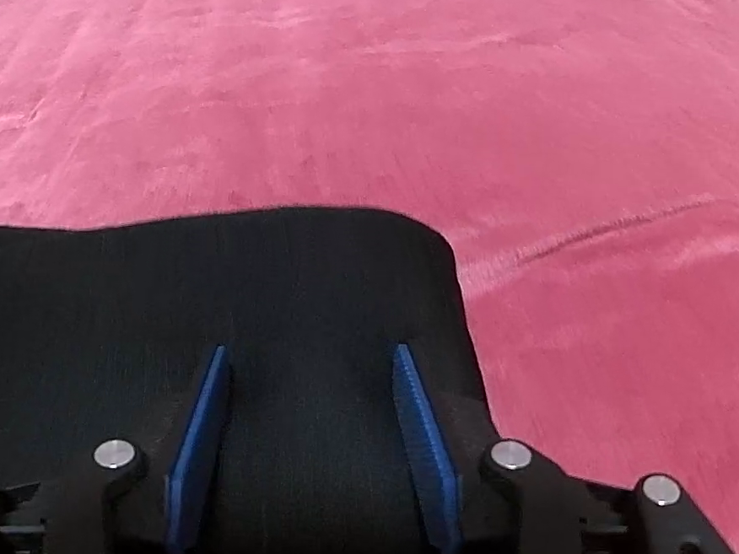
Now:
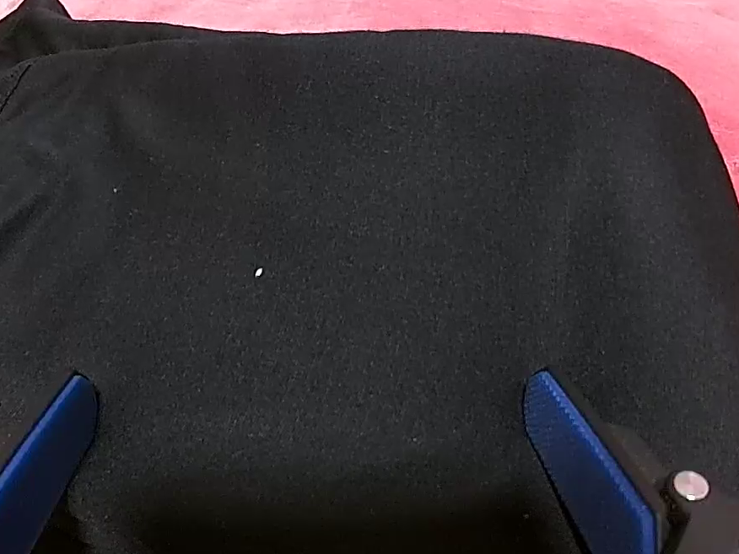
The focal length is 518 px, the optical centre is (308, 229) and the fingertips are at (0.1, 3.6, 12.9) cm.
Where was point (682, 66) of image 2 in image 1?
[455, 140]
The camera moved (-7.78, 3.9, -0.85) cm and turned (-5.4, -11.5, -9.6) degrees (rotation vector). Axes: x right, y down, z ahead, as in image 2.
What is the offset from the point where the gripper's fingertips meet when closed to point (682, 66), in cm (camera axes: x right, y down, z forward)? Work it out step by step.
Same point in image 1: (455, 140)
Lens distortion: too large to triangulate
Depth by eye ≈ 20.7 cm
Right of the camera ≈ 19.5 cm
Down from the camera ≈ -8.5 cm
From the fingertips = (right, down, depth) - fingertips = (19.5, -8.5, 20.7) - (0.1, 3.6, 12.9) = (19.4, -12.1, 7.8) cm
Is that point where the fingertips would close? no
